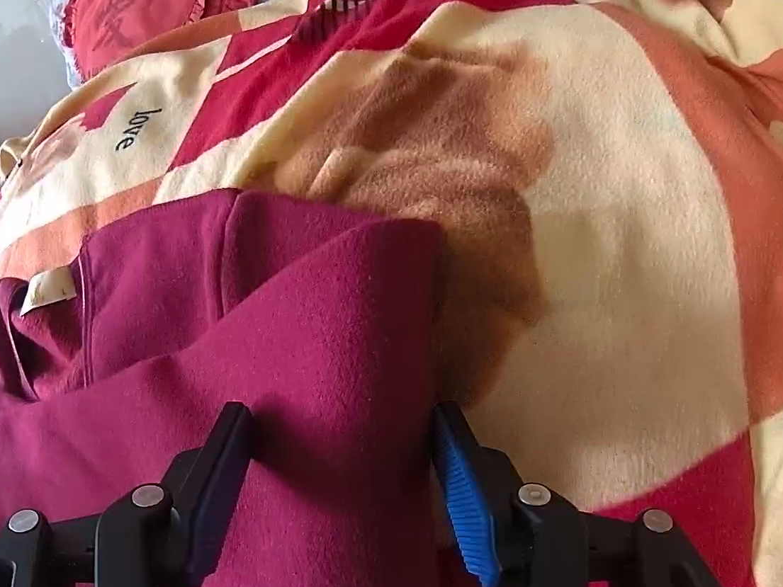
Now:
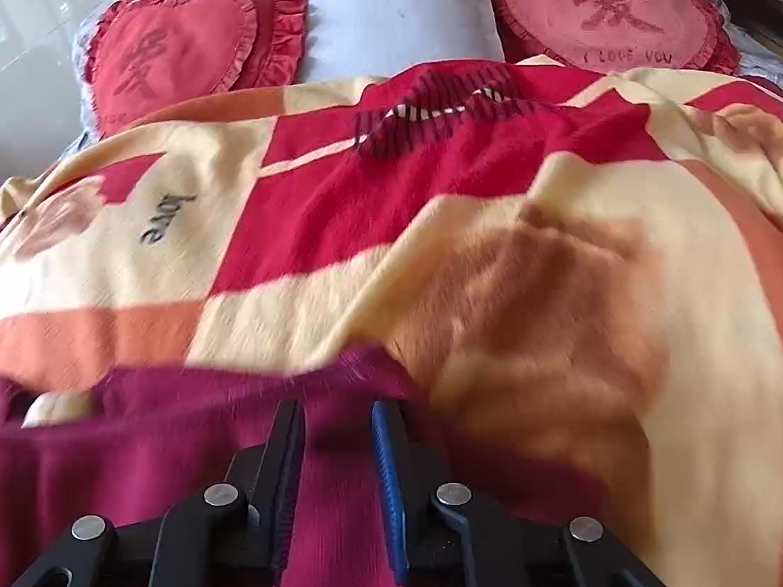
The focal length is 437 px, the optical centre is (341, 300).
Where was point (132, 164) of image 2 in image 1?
[109, 97]
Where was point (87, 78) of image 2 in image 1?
[67, 42]
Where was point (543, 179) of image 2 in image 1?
[429, 22]
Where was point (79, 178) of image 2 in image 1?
[65, 121]
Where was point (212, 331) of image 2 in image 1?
[166, 191]
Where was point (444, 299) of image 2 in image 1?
[338, 124]
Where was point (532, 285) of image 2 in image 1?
[409, 98]
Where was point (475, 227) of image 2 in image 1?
[373, 71]
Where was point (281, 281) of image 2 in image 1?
[219, 145]
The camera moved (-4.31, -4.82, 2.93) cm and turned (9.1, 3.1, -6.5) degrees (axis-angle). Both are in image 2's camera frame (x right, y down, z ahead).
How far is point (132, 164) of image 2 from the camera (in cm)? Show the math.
In image 1: (109, 97)
Lens distortion: too large to triangulate
Depth ≈ 32.6 cm
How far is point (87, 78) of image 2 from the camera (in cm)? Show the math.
In image 1: (67, 42)
Lens distortion: too large to triangulate
Depth ≈ 65.5 cm
